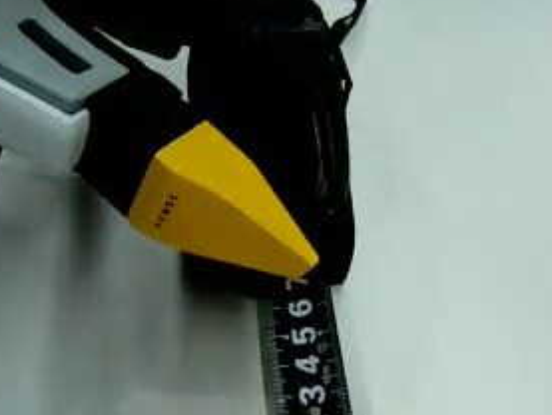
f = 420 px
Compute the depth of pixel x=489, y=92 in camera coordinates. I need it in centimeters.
~20.2 cm.
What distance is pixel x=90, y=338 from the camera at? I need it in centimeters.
~16.0 cm.
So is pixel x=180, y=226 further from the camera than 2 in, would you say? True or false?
True.
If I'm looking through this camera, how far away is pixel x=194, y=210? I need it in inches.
~4.4 in.
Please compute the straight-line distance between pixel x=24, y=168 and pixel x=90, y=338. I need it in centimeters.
~14.2 cm.
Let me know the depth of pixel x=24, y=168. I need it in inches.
~9.5 in.
